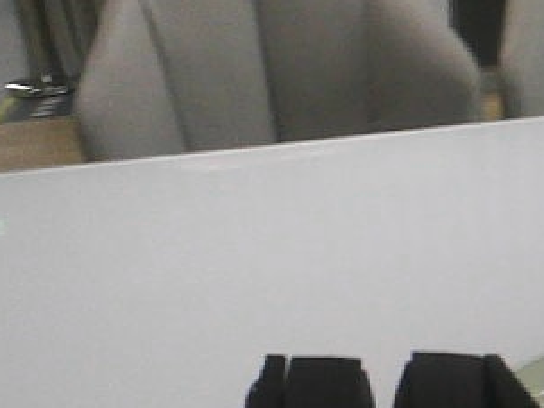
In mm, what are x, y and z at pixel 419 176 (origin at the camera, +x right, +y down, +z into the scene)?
(131, -25, 769)

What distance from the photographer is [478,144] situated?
2.710ft

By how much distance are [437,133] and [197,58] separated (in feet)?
1.233

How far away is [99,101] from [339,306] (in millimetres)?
531

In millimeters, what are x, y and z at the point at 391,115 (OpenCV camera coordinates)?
(150, -112, 1102)

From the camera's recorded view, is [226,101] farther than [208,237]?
Yes

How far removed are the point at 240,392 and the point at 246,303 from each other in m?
0.102

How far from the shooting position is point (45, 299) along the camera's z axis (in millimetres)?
641

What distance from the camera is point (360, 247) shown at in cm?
65.6

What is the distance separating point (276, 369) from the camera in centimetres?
10.8

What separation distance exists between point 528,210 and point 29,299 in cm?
37.8

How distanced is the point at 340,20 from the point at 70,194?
460 mm

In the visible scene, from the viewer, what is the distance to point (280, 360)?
0.110 meters

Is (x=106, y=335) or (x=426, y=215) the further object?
(x=426, y=215)

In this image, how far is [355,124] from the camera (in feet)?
3.712

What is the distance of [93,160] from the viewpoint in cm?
102.3

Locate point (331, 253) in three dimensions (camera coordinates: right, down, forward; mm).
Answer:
(45, 37, 653)

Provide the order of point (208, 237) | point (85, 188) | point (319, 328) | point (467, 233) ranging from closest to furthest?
point (319, 328) < point (467, 233) < point (208, 237) < point (85, 188)

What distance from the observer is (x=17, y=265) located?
696 mm

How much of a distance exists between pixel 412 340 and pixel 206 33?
680mm

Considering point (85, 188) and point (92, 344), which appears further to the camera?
point (85, 188)

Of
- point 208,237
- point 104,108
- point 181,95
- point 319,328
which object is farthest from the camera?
point 181,95

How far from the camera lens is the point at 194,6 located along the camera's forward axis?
3.658 feet
